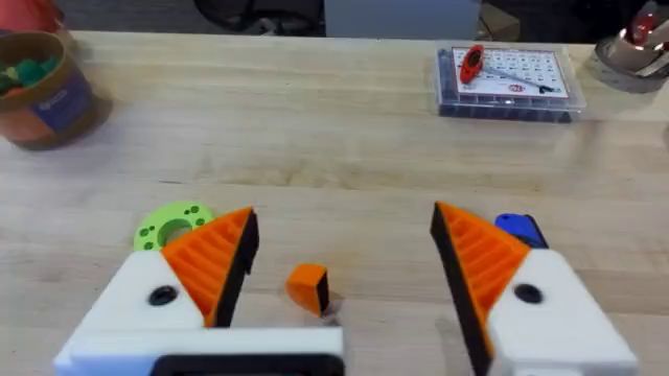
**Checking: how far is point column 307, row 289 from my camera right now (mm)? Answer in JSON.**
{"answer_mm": 333}

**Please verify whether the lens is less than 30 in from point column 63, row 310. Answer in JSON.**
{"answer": true}

